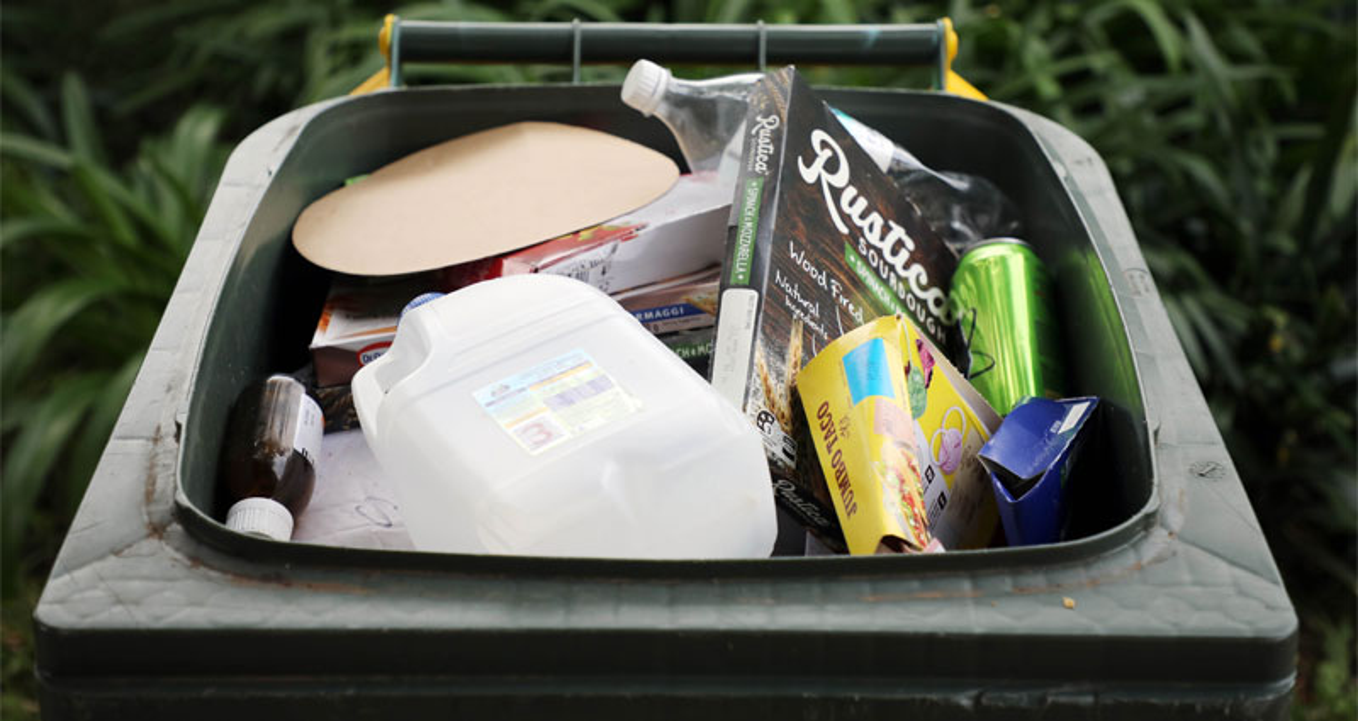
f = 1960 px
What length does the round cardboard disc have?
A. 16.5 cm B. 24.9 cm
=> B
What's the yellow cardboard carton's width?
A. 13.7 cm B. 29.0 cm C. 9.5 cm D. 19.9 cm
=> C
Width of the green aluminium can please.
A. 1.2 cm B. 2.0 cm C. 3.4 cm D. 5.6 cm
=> D
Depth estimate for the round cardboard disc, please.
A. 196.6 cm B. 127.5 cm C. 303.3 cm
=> B
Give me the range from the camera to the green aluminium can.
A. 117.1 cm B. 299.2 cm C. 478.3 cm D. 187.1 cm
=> A
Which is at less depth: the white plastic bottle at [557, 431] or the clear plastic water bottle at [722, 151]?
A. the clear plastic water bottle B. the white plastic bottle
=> B
